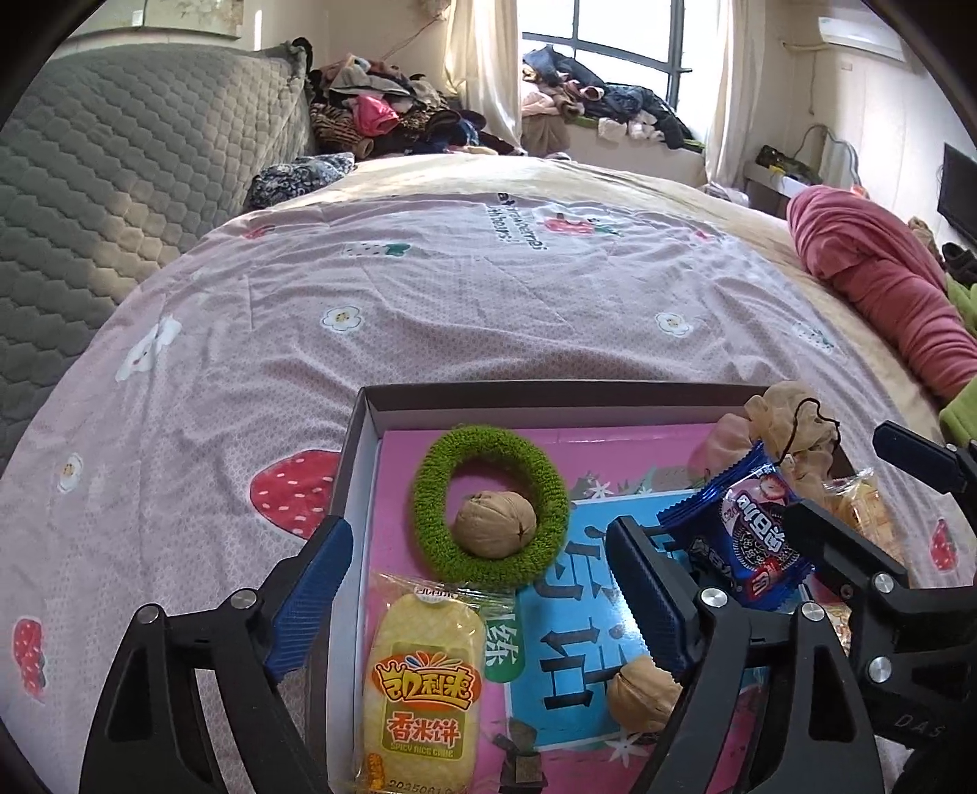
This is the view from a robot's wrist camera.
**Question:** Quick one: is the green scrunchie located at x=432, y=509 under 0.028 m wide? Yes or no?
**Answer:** No.

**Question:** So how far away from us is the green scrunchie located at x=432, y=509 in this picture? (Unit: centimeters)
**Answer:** 15.8 cm.

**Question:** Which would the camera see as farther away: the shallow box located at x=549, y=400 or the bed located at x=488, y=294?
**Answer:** The bed.

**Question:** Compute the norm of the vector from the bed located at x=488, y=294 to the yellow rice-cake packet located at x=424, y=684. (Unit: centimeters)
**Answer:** 27.9 cm.

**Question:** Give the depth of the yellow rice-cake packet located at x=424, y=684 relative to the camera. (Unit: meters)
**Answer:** 0.101 m.

